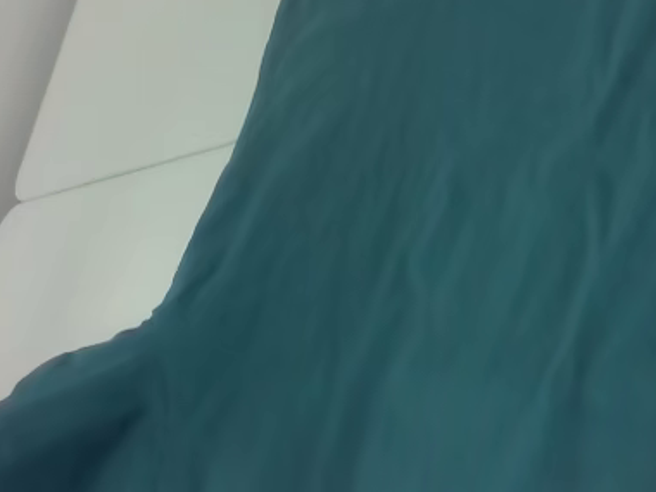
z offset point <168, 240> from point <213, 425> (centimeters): 12.2
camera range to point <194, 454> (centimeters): 51.0
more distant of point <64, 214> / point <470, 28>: point <64, 214>
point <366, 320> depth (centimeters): 46.6
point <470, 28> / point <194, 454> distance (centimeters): 24.4
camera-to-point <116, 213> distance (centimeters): 69.9
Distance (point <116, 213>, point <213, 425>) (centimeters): 23.4
